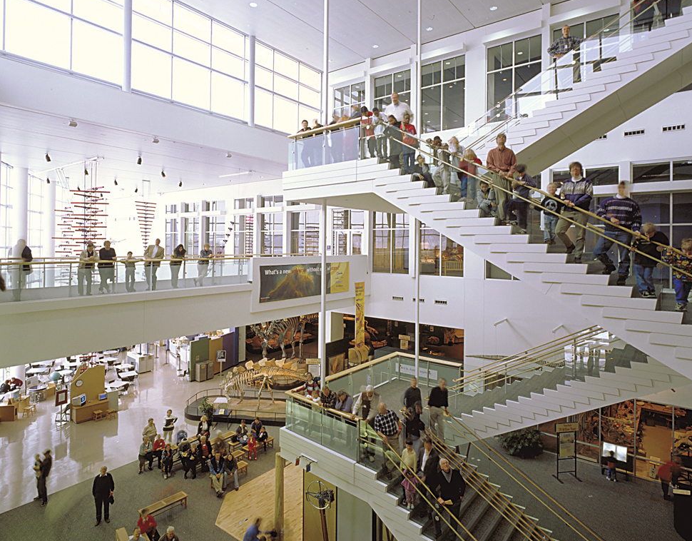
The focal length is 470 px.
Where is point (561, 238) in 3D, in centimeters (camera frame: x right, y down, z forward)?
(334, -49, 719)

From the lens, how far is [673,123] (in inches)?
509

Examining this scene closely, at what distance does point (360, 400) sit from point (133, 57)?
12.6m

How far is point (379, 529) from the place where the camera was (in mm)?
8827

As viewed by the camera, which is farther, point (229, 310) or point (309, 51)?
point (309, 51)

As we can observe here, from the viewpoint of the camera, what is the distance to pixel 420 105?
18447mm

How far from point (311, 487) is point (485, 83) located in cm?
1518

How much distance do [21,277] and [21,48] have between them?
6379 mm

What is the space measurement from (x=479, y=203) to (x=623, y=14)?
4873 millimetres

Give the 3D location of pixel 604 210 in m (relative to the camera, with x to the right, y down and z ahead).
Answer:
(3.89, -0.89, 6.99)

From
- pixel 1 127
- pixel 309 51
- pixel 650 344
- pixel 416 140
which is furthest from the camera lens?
pixel 309 51

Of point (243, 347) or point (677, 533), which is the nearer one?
point (677, 533)

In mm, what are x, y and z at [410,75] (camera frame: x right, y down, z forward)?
(2733, -8176, 19883)

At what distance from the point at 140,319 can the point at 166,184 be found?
600 inches

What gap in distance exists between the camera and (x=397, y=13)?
16.6 m

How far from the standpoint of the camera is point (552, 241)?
7270mm

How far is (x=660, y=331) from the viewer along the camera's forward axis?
6.30 meters

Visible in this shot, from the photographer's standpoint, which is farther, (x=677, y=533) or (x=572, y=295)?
(x=677, y=533)

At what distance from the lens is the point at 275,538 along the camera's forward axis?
32.1 feet

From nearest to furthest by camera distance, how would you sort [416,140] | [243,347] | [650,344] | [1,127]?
1. [650,344]
2. [416,140]
3. [1,127]
4. [243,347]

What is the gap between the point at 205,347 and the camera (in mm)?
22010

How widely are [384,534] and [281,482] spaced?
253 cm

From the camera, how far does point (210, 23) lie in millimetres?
17110
